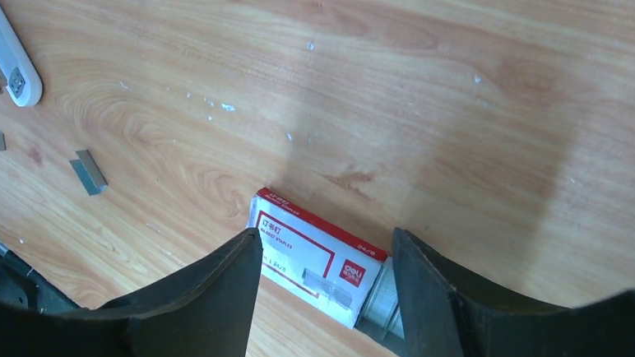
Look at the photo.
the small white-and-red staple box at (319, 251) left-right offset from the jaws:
left 0.3 cm
